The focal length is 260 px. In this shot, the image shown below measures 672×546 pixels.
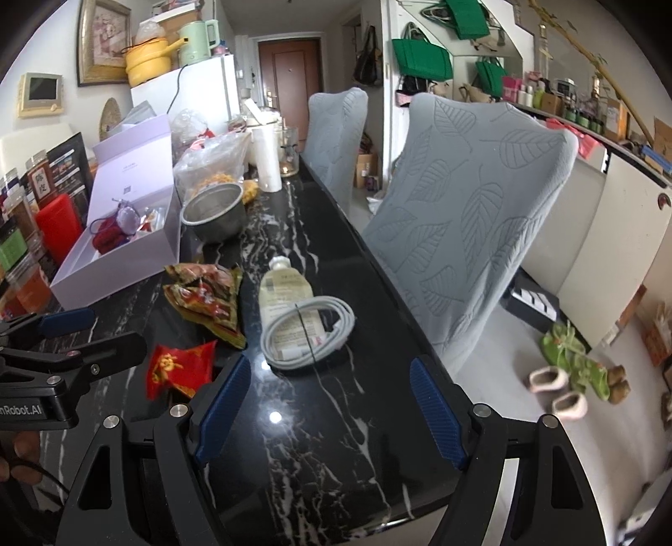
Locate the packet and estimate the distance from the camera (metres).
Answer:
(179, 370), 0.157 metres

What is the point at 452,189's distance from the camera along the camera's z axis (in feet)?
1.41

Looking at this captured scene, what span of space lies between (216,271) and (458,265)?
379 millimetres

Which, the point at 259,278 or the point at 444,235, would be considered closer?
the point at 259,278

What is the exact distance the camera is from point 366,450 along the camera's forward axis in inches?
5.55

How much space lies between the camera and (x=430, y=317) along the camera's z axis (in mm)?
455

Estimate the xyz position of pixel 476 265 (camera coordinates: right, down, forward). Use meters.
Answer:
(0.241, -0.035, 0.377)

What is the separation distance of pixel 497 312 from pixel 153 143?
61.17 inches

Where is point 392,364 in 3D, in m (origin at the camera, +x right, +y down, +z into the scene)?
(0.047, 0.060, 0.190)

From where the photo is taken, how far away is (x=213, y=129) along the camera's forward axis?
920 millimetres

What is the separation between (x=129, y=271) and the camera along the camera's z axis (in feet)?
0.89

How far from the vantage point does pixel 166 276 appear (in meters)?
0.29

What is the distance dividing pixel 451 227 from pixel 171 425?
0.48 m

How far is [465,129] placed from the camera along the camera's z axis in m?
0.40

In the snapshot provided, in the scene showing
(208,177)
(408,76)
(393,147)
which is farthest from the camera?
(393,147)

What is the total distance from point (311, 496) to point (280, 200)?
0.42 m

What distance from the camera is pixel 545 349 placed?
0.91 m

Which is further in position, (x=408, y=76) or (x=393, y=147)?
(x=393, y=147)
